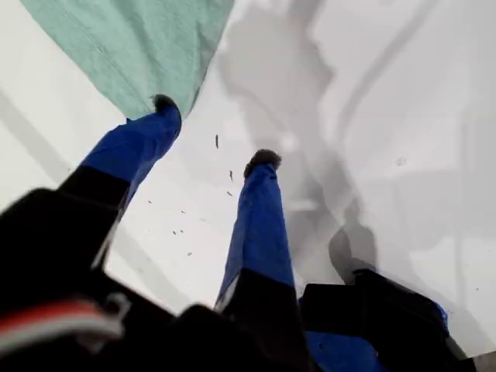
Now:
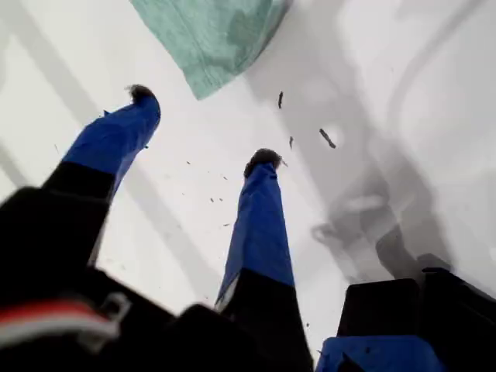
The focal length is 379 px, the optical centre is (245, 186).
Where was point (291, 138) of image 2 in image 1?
[231, 171]
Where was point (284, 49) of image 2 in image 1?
[215, 100]
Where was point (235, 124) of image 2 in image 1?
[185, 164]
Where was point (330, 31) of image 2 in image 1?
[248, 84]
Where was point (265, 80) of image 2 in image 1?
[204, 126]
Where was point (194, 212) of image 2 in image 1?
[161, 246]
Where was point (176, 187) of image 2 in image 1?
[142, 225]
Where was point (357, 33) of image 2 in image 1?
[268, 84]
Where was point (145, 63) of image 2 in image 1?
[104, 122]
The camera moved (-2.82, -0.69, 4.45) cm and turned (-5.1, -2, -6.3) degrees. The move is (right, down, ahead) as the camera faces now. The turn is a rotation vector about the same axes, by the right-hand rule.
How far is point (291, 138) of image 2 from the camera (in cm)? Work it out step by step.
In image 1: (231, 171)
Lens distortion: small
Without the rotation = (231, 171) rotated by (5.1, 2, 6.3) degrees = (248, 136)
Disparity in x = 248 - 291 = -43 px
Pixels from centre = 248 - 245 = 3 px
Depth = (focal length * move right - pixels from centre * move ahead) / disparity = (379 * (-2.82) - 3 * 4.45) / (-43) = (-1068.78 - 13.35) / (-43) = -1082.13 / (-43) = 25.2 cm
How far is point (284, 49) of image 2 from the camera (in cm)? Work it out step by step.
In image 1: (215, 100)
Lens distortion: small
Without the rotation = (215, 100) rotated by (5.1, 2, 6.3) degrees = (239, 62)
Disparity in x = 239 - 284 = -45 px
Pixels from centre = 239 - 245 = -6 px
Depth = (focal length * move right - pixels from centre * move ahead) / disparity = (379 * (-2.82) - (-6) * 4.45) / (-45) = (-1068.78 - (-26.7)) / (-45) = -1042.08 / (-45) = 23.2 cm
